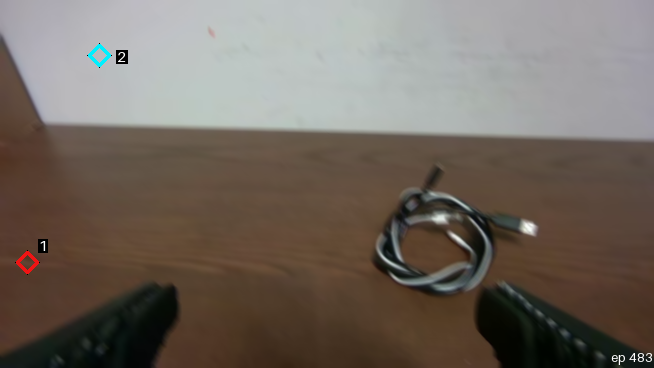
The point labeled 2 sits 55.7 cm from the camera.
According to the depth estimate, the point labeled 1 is 32.6 cm from the camera.
